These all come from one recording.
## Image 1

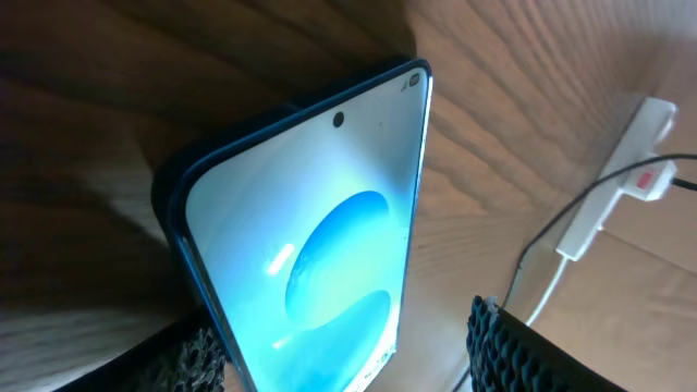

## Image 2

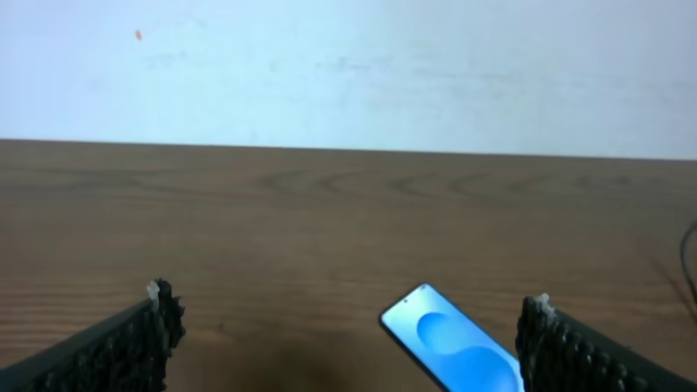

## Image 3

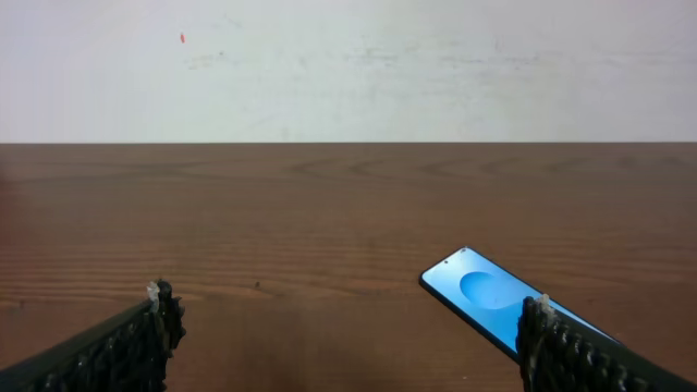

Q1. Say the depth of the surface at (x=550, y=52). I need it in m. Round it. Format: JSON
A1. {"value_m": 0.56}

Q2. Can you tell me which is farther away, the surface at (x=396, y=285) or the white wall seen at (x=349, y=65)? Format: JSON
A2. {"value": "white wall seen at (x=349, y=65)"}

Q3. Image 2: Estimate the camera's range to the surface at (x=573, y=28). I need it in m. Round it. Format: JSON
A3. {"value_m": 0.54}

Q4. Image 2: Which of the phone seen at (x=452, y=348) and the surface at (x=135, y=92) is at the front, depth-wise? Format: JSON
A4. {"value": "phone seen at (x=452, y=348)"}

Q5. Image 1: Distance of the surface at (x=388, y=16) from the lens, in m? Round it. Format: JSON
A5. {"value_m": 0.09}

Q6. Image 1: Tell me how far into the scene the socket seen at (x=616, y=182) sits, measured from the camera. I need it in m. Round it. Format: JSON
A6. {"value_m": 0.40}

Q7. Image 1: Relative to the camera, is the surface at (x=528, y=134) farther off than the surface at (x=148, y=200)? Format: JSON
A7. {"value": true}

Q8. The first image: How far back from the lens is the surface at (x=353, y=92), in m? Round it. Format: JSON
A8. {"value_m": 0.08}

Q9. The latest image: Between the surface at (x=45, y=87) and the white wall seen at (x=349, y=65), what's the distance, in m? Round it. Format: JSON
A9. {"value_m": 0.47}

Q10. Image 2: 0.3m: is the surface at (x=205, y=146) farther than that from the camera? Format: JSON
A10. {"value": true}

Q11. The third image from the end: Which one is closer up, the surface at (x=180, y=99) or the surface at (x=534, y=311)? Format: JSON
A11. {"value": "surface at (x=180, y=99)"}

